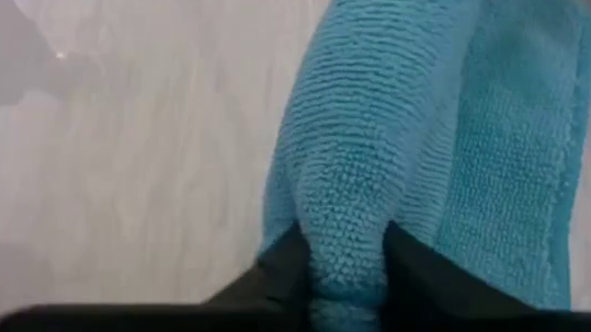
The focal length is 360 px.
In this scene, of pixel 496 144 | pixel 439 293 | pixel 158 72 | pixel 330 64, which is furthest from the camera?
pixel 158 72

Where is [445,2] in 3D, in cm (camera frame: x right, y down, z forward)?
(4.4, -4.8, 10.3)

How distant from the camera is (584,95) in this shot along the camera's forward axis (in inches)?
4.90

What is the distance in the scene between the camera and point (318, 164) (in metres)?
0.089

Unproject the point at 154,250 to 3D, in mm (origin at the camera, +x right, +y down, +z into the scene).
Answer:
(-47, 28, 119)

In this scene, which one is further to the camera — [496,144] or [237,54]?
[237,54]

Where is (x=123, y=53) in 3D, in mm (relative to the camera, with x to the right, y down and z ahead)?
(-72, -48, 153)

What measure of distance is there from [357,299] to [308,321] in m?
0.013

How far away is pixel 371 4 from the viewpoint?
9.9 centimetres

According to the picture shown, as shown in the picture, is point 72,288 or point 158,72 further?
point 158,72

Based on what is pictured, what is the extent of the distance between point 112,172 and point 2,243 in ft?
0.138

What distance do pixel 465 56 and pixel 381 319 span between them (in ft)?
0.332

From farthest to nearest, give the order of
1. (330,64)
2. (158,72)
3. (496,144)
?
1. (158,72)
2. (496,144)
3. (330,64)

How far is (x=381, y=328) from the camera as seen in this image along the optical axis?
84 mm

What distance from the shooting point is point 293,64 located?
5.63 inches

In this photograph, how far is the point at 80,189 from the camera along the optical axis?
13.0 centimetres

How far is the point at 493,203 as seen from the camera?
0.114 meters

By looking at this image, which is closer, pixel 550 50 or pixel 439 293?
pixel 439 293

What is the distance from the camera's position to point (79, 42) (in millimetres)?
157

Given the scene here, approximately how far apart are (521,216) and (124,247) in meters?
0.131

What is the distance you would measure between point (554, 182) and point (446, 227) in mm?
41

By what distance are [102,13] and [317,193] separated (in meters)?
0.141

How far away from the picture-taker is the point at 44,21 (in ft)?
0.538
